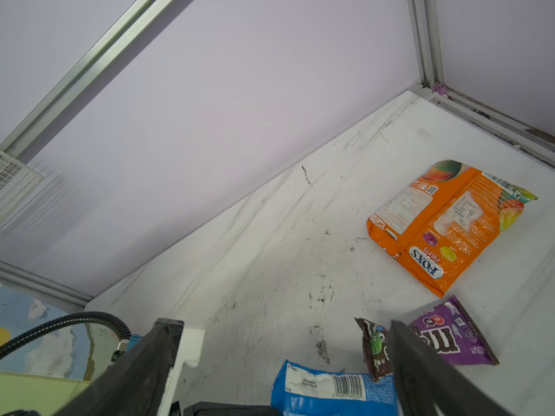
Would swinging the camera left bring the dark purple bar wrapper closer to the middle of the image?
No.
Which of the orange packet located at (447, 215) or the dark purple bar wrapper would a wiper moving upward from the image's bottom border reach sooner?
The dark purple bar wrapper.
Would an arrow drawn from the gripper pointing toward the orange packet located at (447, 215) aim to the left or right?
Right.
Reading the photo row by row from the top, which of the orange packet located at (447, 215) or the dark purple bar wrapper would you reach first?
The orange packet.
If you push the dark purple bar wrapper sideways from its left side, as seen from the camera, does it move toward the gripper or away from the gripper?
Away from the gripper.
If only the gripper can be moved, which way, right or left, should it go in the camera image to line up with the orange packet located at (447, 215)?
Right.
